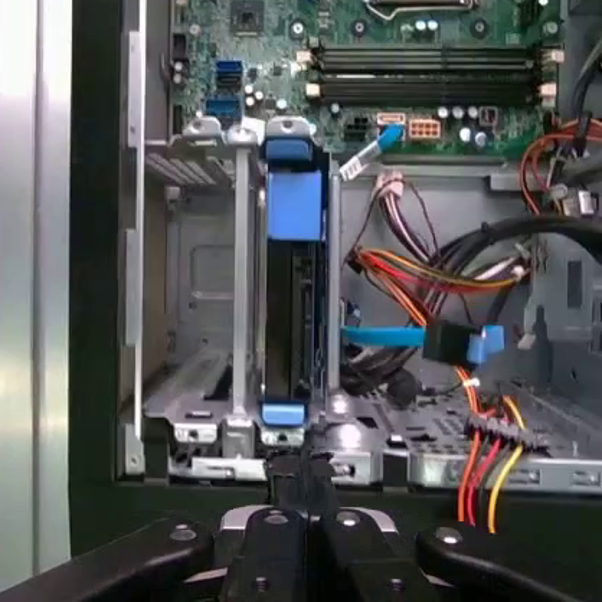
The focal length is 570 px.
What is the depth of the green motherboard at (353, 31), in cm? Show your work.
Actual span ~ 24.7 cm
Endpoints: (174, 29), (563, 35)
Apparent span = sqrt((563 - 174)**2 + (35 - 29)**2) = 389 px
Depth = focal length * actual span / apparent span = 570 * 24.7 / 389 = 36.2 cm
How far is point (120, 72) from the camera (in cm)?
21.4
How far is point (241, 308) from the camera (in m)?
0.23
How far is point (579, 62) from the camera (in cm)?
36.4
